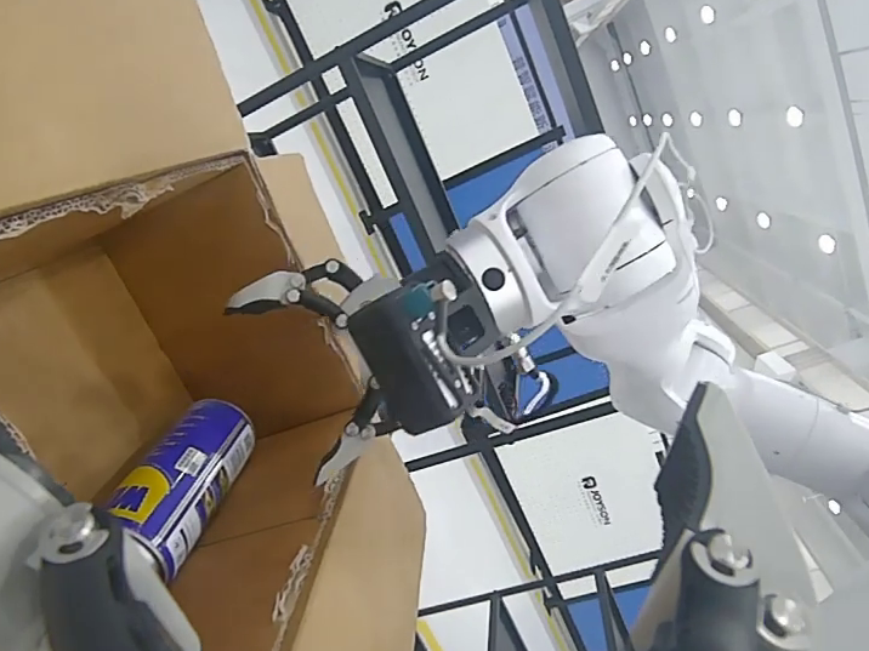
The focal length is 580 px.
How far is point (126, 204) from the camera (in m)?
0.294
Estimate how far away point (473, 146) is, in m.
2.995
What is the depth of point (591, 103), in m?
0.915
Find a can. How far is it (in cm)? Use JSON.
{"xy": [187, 487], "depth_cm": 38.6}
